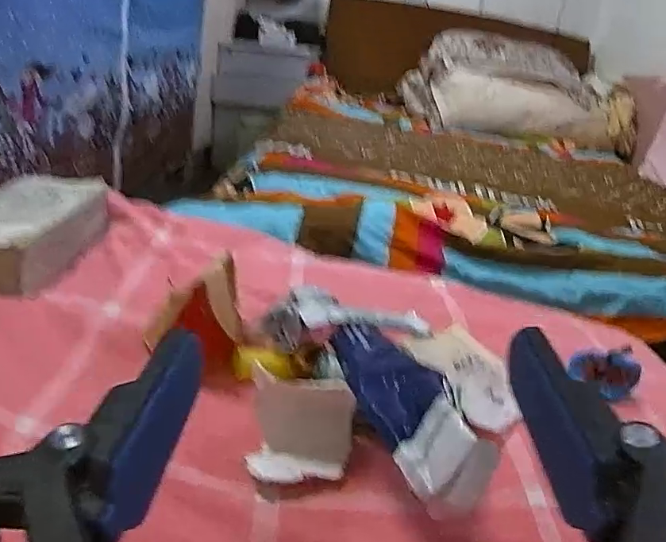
Judging by depth only, is the spot at pixel (x=493, y=102) nearer to the viewer than the tan box at (x=21, y=235)? Write 1 for yes and 0 for no.
0
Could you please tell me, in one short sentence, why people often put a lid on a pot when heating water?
A lid traps heat, so the water boils sooner.
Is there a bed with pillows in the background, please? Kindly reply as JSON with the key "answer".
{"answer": "yes"}
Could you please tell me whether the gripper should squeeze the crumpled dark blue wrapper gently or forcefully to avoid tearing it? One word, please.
Gently
Which sits further from the lens, the torn cardboard scrap at (x=303, y=414) or the spot at pixel (x=604, y=74)?
The spot at pixel (x=604, y=74).
Distance from camera: which is greater, the spot at pixel (x=51, y=189) or the blue-and-silver wrapper at (x=414, y=414)?
The spot at pixel (x=51, y=189).
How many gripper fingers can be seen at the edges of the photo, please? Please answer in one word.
Two
